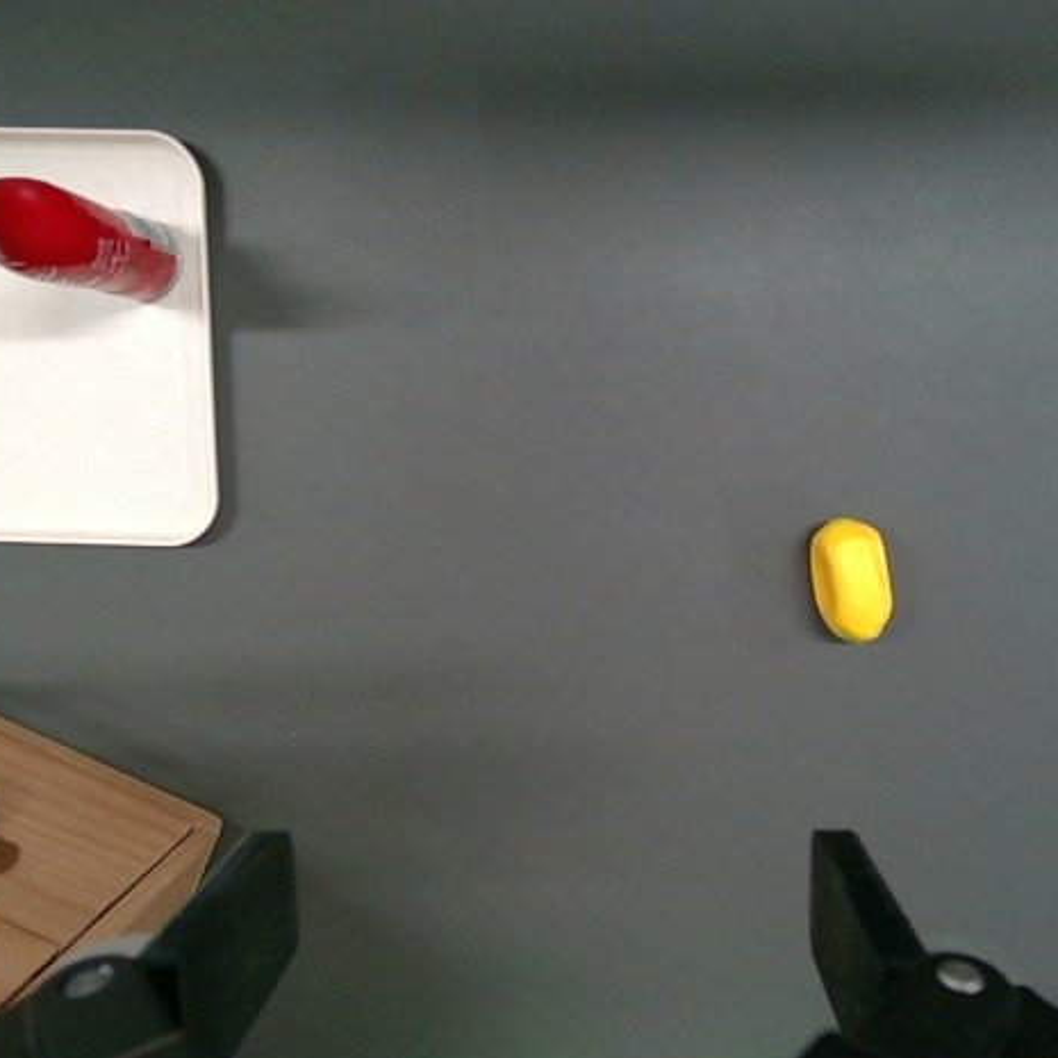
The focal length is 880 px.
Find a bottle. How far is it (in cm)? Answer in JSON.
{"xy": [32, 226], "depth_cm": 44.1}
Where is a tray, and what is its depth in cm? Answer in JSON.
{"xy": [32, 410], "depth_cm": 59.0}
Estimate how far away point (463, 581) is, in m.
0.604
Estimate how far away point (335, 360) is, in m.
0.581
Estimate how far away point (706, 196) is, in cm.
56.1
